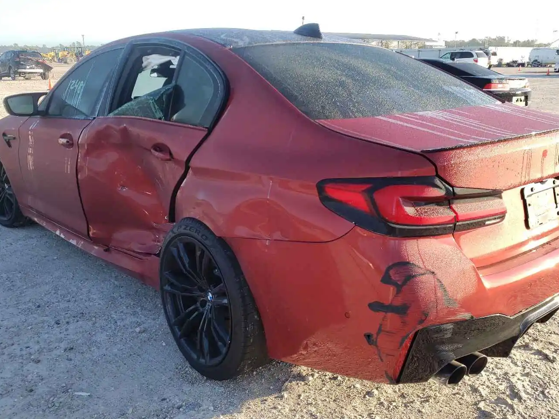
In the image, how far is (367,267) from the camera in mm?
1767

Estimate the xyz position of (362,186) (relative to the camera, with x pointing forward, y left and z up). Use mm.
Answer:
(1783, -287, 78)

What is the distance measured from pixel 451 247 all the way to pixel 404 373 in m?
0.49

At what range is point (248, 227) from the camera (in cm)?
215

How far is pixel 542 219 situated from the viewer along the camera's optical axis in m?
2.12

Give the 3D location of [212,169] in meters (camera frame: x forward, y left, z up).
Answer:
(2.33, 0.29, 0.18)

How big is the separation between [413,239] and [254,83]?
1.06 meters

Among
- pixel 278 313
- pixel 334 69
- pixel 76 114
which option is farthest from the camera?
pixel 76 114

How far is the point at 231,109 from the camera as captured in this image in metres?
2.35

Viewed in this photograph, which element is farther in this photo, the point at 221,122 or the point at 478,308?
the point at 221,122

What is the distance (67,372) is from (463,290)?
1.93 m

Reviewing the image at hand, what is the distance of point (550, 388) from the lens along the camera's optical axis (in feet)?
7.67

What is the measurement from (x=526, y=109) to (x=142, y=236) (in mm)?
2177

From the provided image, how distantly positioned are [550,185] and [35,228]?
4340 millimetres

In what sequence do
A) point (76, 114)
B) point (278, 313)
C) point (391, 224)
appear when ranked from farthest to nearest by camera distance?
point (76, 114), point (278, 313), point (391, 224)

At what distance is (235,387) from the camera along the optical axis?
247 centimetres

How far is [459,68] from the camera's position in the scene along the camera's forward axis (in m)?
9.80

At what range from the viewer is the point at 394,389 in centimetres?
240

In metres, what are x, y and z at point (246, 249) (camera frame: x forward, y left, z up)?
(2.17, 0.14, -0.17)

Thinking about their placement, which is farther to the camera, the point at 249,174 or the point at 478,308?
the point at 249,174

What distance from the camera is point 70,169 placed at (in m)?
3.43

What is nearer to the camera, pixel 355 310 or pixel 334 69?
pixel 355 310

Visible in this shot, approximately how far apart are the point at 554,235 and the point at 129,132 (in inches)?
86.6
